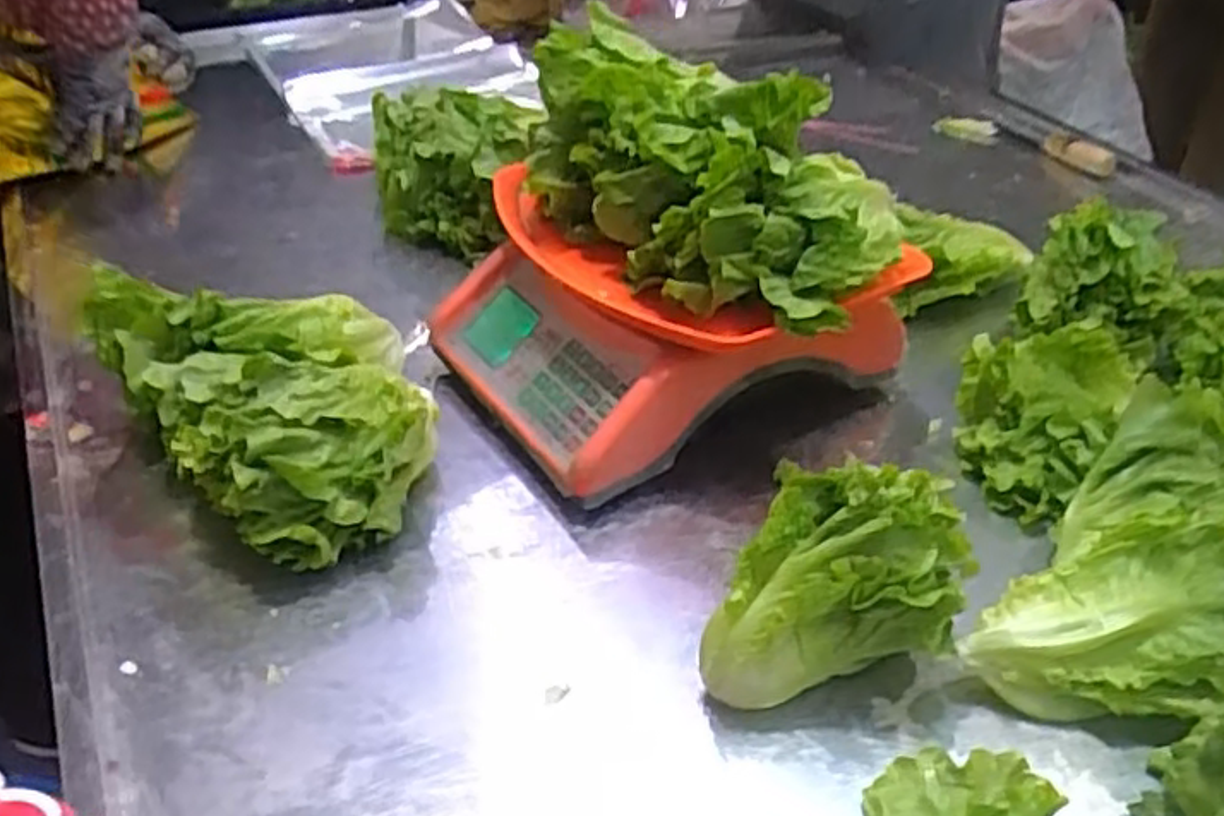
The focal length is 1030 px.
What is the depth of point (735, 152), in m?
0.627
